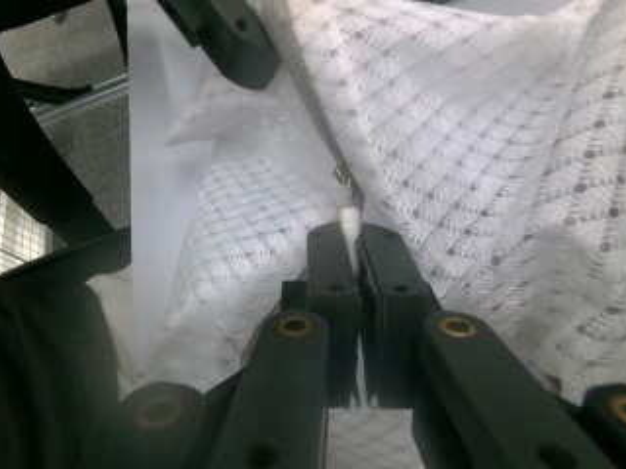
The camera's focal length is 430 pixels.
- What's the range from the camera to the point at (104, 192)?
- ~1148 mm
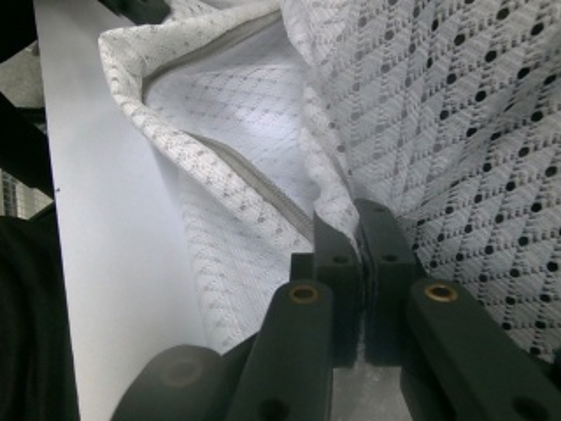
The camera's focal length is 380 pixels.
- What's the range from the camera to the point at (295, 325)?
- ~62 mm
